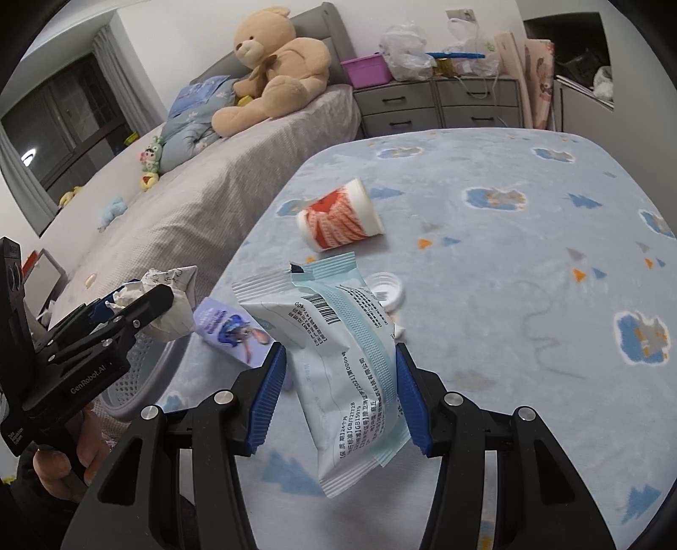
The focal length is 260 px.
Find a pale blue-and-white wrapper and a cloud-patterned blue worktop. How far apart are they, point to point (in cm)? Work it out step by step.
Pale blue-and-white wrapper: pixel (338, 364), depth: about 10.5 cm
Cloud-patterned blue worktop: pixel (507, 254), depth: about 21.7 cm
Gap in the image plane: about 17.8 cm
Depth gap = 21.7 - 10.5 = 11.2 cm
Total distance = sqrt(gap in the image plane^2 + depth gap^2) = sqrt(17.8^2 + 11.2^2) = 21.0 cm
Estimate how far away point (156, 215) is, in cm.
54.8
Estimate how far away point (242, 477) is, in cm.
16.0
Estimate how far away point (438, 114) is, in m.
1.129
